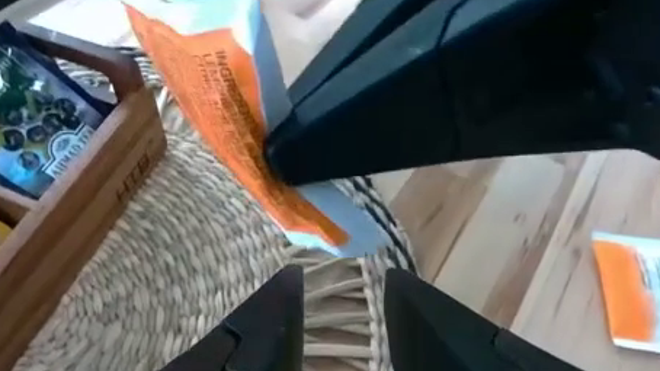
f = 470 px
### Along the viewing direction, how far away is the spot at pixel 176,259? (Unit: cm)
23.8 cm

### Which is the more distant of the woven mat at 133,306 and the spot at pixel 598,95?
The woven mat at 133,306

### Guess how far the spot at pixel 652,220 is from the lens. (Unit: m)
0.288 m

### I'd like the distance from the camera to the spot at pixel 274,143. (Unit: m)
0.092 m

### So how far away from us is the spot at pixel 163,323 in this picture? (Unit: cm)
21.8 cm

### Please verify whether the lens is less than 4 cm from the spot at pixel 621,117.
No

